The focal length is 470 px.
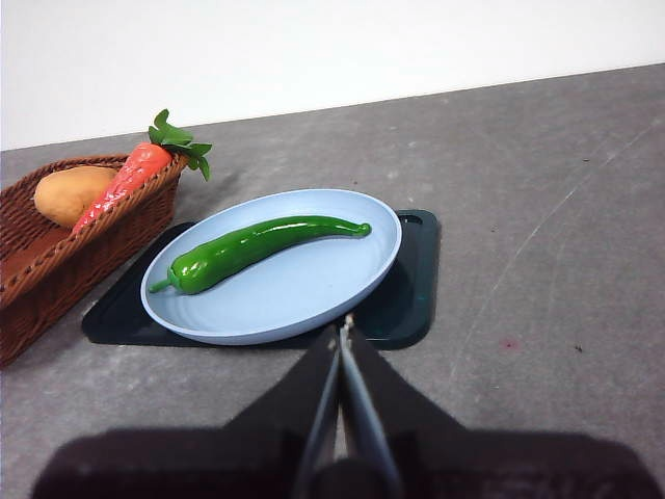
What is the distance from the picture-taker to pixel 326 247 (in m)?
0.391

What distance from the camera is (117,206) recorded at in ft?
1.281

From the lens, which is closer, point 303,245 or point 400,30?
point 303,245

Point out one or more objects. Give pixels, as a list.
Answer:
- blue plate (343, 286)

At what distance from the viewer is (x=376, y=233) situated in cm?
38.0

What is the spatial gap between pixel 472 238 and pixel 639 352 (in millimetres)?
146

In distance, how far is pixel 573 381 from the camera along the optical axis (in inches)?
9.74

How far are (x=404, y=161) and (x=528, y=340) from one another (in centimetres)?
29.1

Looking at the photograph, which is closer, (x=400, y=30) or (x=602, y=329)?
(x=602, y=329)

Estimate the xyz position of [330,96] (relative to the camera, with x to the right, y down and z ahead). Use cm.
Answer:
(-1.5, -23.9, 73.6)

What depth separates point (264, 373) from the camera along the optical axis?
0.968 ft

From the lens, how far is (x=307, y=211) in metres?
0.419

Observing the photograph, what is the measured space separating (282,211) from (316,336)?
0.498ft

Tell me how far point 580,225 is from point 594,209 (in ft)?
0.086

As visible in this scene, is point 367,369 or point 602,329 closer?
point 367,369

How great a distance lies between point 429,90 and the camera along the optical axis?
0.705 m

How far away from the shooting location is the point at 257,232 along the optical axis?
1.250 feet

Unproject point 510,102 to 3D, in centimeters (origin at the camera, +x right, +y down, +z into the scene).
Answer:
(22.1, -18.9, 61.2)
